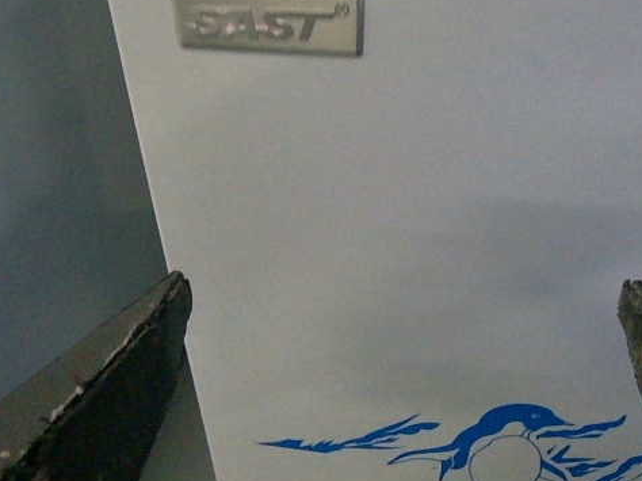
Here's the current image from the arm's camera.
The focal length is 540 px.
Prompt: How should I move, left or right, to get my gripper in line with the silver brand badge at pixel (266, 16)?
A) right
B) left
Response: B

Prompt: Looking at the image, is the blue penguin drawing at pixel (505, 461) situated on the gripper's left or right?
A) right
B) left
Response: A

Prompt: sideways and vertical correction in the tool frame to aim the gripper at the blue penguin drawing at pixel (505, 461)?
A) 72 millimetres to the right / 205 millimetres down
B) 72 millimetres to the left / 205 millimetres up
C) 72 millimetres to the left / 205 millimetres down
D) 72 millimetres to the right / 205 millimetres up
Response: A

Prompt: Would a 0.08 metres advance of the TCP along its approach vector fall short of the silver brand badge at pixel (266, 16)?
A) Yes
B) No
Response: A

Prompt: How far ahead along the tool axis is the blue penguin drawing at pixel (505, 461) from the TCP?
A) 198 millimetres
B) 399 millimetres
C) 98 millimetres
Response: C

